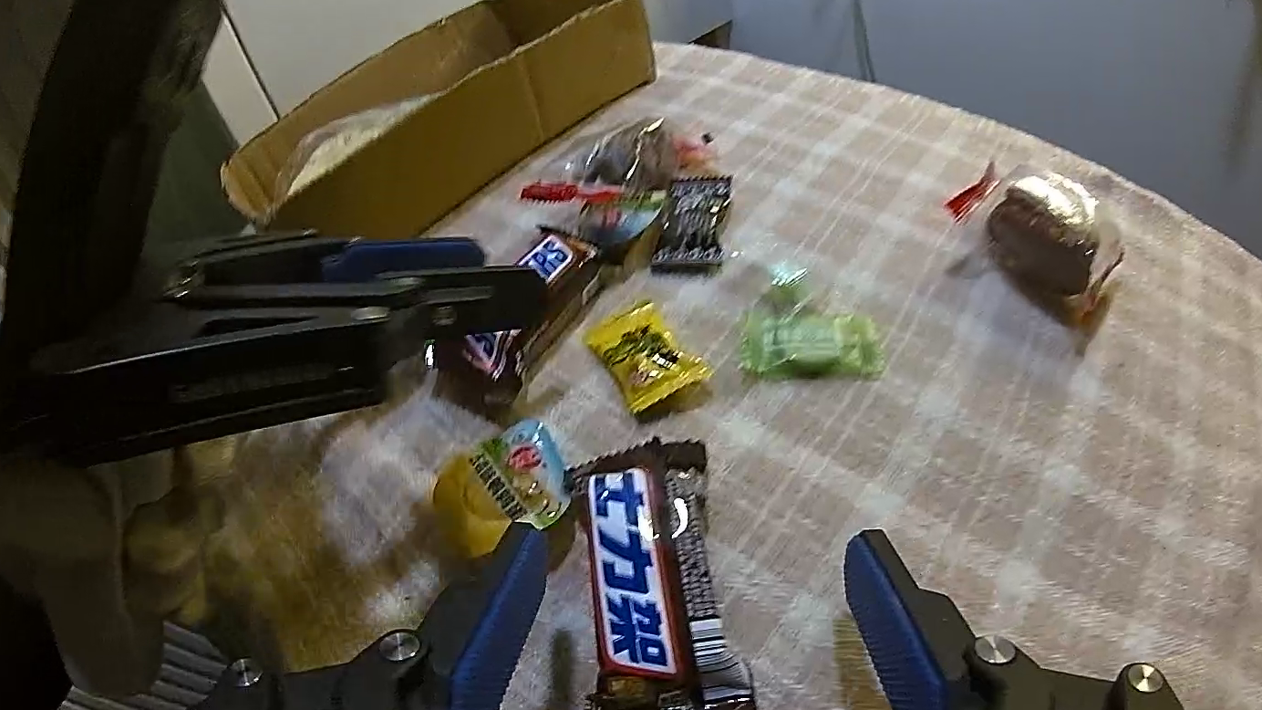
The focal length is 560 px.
1. How far do you reckon the dark packet at [674, 686] is from the green packet at [780, 345]?
11 centimeters
2. How much length does the green packet at [780, 345] have?
5 centimeters
3. How far does the camera sit from the yellow packet at [633, 345]?
19 centimeters
4. the depth at the dark packet at [674, 686]?
12 centimeters
